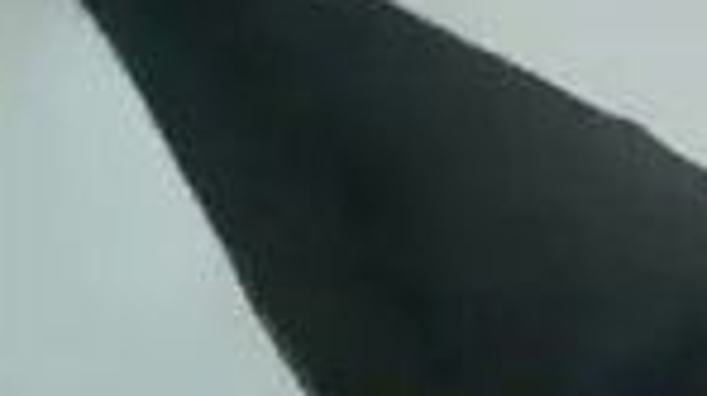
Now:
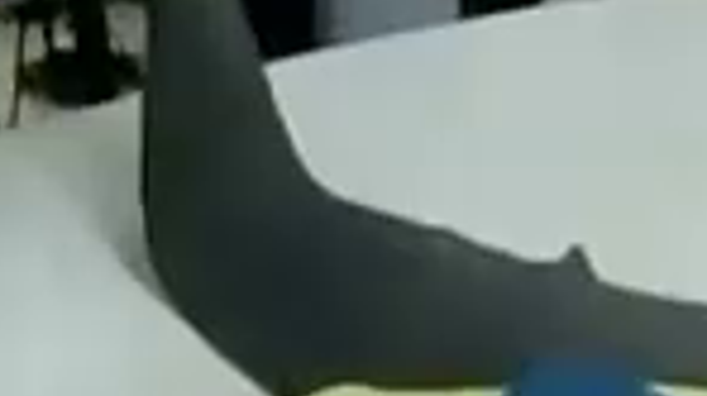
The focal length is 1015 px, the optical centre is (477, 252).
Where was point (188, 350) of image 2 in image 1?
[201, 272]
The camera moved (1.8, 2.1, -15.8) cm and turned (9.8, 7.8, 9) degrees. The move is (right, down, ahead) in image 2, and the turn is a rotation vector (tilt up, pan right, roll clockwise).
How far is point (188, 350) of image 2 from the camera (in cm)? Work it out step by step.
In image 1: (201, 272)
Lens distortion: too large to triangulate
Depth by eye ~ 38.9 cm
